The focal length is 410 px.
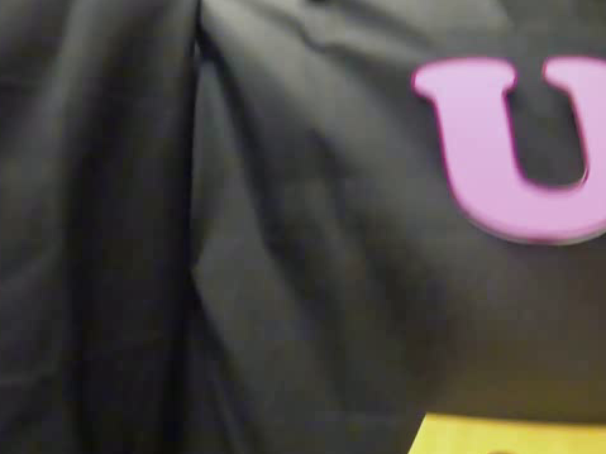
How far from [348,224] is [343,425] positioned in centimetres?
34.0

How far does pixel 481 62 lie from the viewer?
1.594 feet

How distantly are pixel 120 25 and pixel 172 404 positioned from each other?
31.68 inches

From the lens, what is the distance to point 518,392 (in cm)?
47.7

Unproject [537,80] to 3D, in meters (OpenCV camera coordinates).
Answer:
(0.319, -0.246, 0.453)

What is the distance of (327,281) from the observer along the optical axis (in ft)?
1.910

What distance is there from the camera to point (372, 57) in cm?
56.0

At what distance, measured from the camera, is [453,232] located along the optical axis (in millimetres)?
535

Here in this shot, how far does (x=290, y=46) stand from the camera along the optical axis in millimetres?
609

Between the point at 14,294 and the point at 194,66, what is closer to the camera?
the point at 14,294

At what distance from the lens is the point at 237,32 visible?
0.647m

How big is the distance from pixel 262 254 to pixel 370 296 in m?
0.177

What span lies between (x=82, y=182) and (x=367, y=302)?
1.574 ft

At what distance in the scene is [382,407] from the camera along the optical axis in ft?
1.716

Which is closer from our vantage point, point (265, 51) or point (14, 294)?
point (14, 294)

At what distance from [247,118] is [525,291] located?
1.660 feet

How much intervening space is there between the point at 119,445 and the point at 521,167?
797 mm

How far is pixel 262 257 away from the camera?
0.613 meters

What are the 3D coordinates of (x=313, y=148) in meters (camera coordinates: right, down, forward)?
(0.017, -0.134, 0.598)

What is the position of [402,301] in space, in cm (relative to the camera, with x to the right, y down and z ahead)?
(14.6, 11.6, 56.3)
